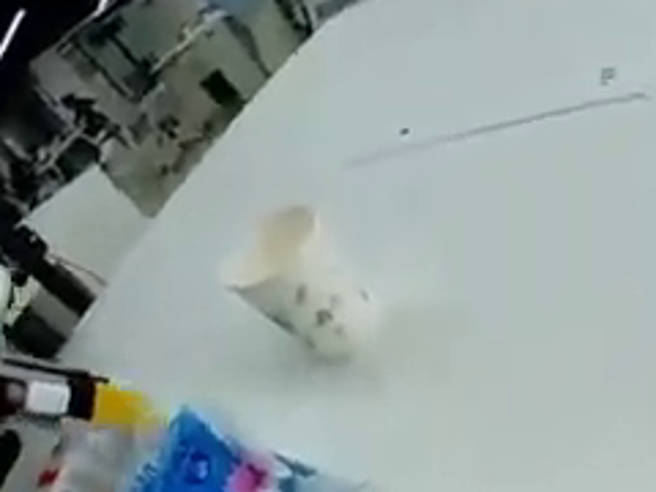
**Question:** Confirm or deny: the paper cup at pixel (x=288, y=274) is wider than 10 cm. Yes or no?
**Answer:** No.

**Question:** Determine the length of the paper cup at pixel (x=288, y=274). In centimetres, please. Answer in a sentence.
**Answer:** The estimate for the length of the paper cup at pixel (x=288, y=274) is 9.3 cm.

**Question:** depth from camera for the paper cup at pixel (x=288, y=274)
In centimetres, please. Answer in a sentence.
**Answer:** The paper cup at pixel (x=288, y=274) is at a depth of 31.1 cm.

